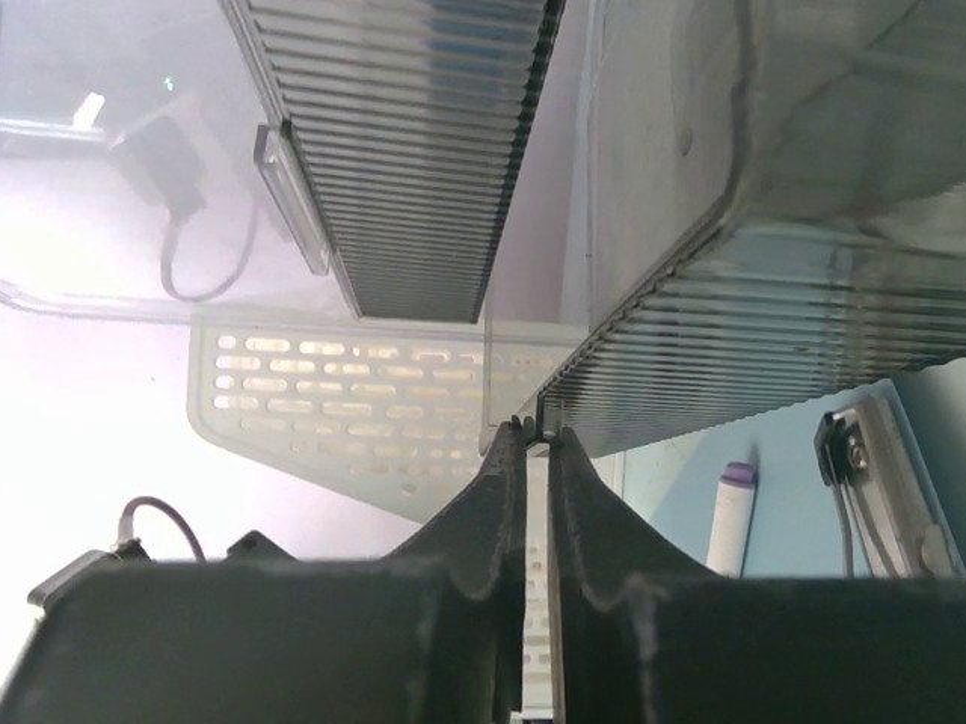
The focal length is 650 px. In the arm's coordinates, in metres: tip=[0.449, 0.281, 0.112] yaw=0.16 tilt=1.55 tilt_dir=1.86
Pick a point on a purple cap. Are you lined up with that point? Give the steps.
Purple cap: at (740, 471)
Where the gripper would land if lowered straight down: (874, 459)
Offset right in the image ≈ -0.079 m
Offset up in the image ≈ 0.029 m
Image right, in the arm's axes = (cos(yaw), sin(yaw)) = (cos(0.16), sin(0.16)) = (0.987, 0.159)
Image up, in the arm's axes = (-sin(yaw), cos(yaw)) = (-0.159, 0.987)
Move = offset right × image right + offset up × image up = -0.079 × (0.987, 0.159) + 0.029 × (-0.159, 0.987) = (-0.083, 0.016) m
Target = tip + move = (0.449, 0.281) + (-0.083, 0.016) = (0.366, 0.297) m
Distance to move = √((-0.083)² + 0.016²) = 0.085 m
Lined up (within 0.02 m)? 0.085 ≥ 0.02, so no
